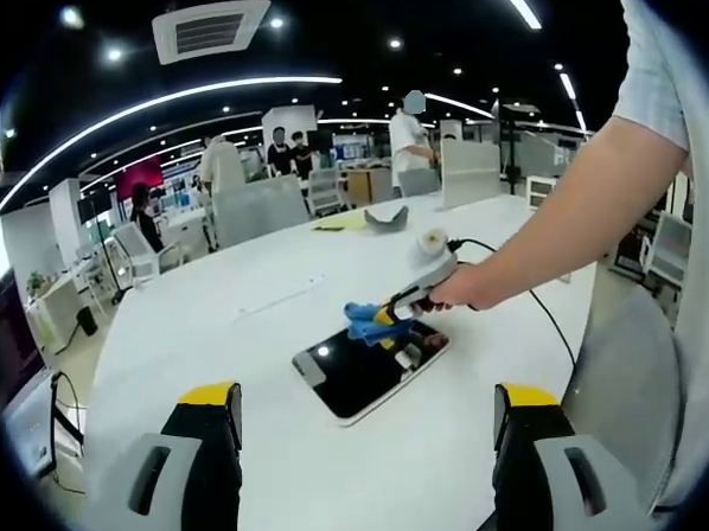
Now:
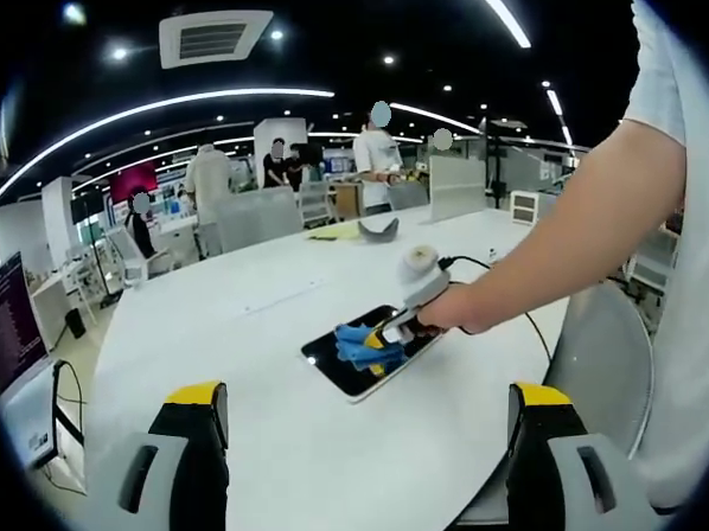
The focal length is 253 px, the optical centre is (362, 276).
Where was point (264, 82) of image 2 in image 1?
[269, 71]
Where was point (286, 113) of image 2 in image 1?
[293, 101]
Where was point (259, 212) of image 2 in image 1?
[266, 202]
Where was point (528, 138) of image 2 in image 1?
[541, 122]
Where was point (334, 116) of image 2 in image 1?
[344, 103]
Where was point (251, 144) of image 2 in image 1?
[260, 133]
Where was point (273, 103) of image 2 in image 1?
[279, 92]
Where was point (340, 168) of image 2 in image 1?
[353, 154]
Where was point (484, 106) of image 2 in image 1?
[496, 89]
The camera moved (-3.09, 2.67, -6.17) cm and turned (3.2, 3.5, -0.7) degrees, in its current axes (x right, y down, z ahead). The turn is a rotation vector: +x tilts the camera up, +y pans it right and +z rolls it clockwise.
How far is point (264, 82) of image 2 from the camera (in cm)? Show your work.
In image 1: (269, 71)
Lens distortion: too large to triangulate
Depth by eye: about 328.0 cm
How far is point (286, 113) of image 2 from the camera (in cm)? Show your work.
In image 1: (293, 101)
Lens distortion: too large to triangulate
Depth by eye: about 494.9 cm
